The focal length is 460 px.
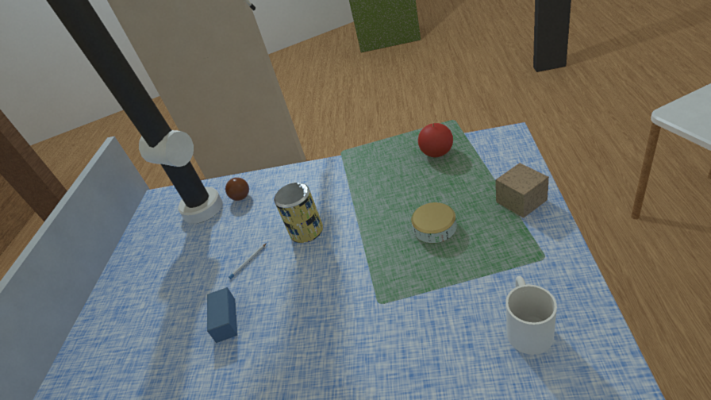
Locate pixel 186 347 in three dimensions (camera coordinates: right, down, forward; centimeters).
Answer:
(-30.4, 26.4, 83.2)

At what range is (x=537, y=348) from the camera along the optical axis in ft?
2.196

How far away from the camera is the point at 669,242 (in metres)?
1.660

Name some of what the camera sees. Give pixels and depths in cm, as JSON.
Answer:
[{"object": "block", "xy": [221, 315], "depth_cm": 81.7}, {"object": "can", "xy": [434, 222], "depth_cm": 87.8}, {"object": "ball", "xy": [236, 189], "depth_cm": 109.0}]

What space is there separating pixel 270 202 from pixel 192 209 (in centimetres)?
18.0

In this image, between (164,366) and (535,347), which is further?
(164,366)

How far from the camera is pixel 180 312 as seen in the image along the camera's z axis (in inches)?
35.37

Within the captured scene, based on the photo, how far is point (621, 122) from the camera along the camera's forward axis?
2212 mm

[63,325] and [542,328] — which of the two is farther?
[63,325]

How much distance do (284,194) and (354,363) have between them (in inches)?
14.09

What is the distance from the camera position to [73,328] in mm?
929

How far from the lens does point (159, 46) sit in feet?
6.819

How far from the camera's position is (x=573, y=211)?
1866mm

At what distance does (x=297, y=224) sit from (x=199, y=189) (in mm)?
296

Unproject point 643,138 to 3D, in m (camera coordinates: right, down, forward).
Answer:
(1.303, -0.278, 2.095)

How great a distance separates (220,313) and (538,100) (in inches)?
87.02

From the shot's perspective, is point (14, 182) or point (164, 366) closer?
point (164, 366)

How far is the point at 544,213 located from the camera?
881 millimetres
